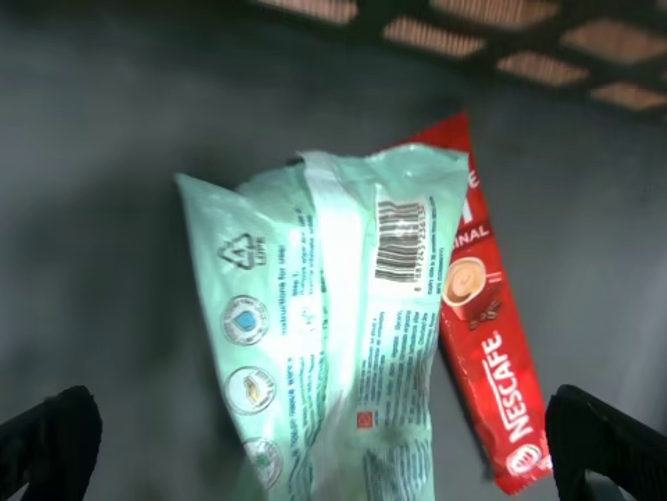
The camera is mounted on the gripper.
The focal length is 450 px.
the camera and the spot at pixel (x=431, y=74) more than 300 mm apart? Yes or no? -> No.
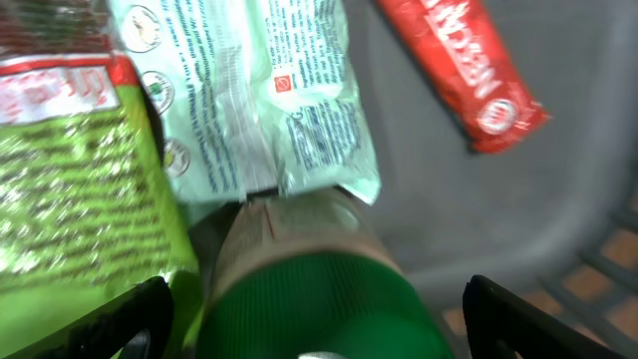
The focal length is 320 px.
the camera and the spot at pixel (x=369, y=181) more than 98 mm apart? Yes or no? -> Yes.
